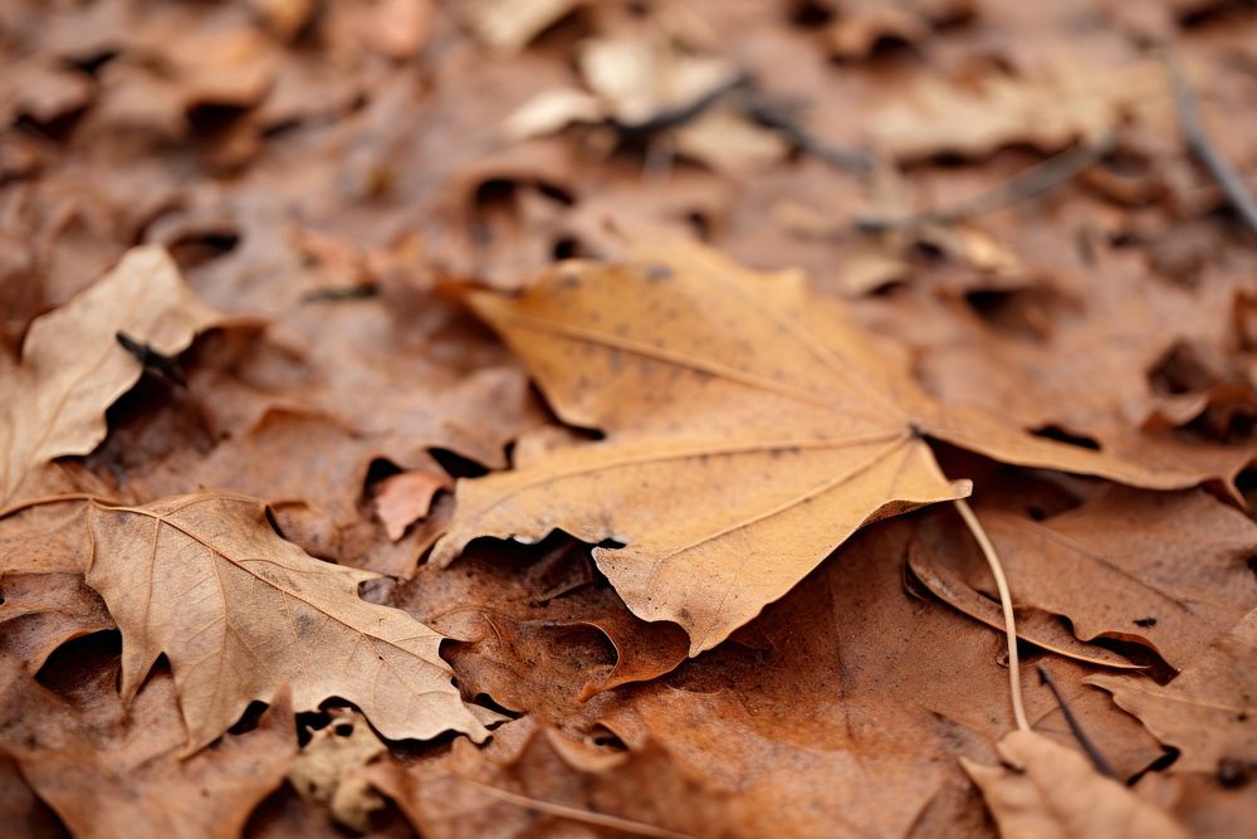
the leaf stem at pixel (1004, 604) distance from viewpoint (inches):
7.5
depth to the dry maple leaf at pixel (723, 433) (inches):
8.2
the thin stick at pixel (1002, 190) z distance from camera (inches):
11.8
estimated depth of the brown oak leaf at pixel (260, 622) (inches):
7.0
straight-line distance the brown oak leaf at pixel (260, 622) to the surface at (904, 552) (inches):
3.9
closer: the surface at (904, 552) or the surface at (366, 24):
surface at (904, 552)
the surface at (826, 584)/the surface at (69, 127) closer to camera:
surface at (826, 584)
